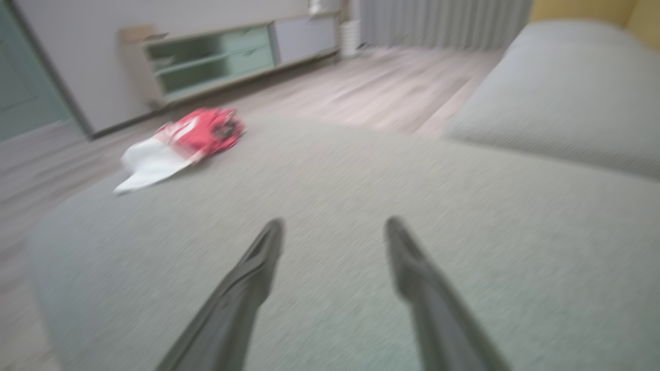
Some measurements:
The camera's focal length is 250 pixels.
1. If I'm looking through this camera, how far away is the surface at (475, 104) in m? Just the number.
0.571
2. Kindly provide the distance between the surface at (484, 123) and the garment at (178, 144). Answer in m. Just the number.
0.557
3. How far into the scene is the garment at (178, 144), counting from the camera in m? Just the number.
0.384
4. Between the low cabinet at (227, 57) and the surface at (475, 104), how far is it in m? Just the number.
1.919
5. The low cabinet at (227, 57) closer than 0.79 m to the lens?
no
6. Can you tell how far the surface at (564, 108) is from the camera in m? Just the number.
0.469
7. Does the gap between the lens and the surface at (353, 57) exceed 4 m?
no
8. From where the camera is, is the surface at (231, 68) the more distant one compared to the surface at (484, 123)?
yes
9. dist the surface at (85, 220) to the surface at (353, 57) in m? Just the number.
3.355
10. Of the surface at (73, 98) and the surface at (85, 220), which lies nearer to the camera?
surface at (85, 220)
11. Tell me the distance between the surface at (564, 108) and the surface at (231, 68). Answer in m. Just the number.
2.083
